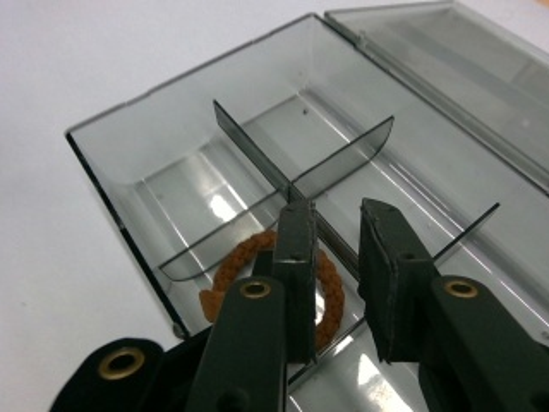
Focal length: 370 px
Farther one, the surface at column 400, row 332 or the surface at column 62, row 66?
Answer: The surface at column 62, row 66
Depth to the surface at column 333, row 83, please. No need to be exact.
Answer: About 8 inches
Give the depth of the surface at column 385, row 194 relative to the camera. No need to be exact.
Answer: About 7 inches
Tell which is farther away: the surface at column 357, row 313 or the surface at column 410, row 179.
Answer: The surface at column 410, row 179
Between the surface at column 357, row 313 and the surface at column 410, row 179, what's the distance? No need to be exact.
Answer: About 3 inches
